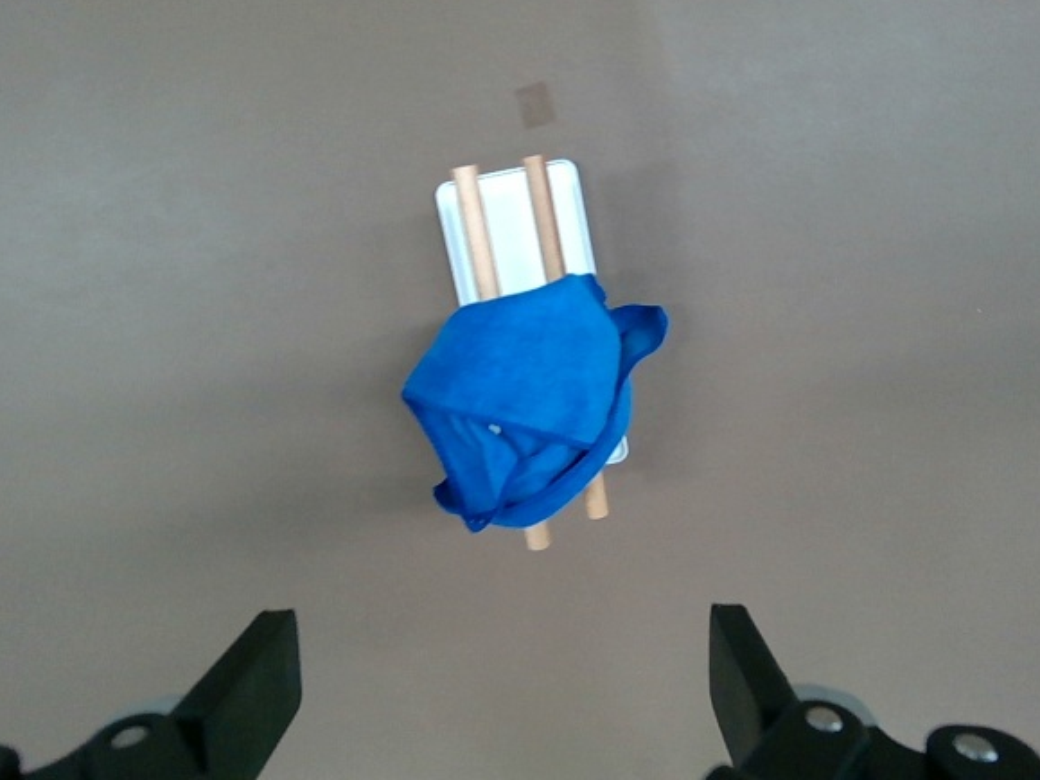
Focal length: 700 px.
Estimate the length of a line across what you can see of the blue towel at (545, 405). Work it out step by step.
Physical size ≈ 13.5 cm
Endpoints: (439, 334), (613, 450)
Size in the image = √((613 − 439)² + (450 − 334)²) = 209 px
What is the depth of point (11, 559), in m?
0.580
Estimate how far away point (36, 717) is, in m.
0.608
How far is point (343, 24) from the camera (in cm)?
50.6
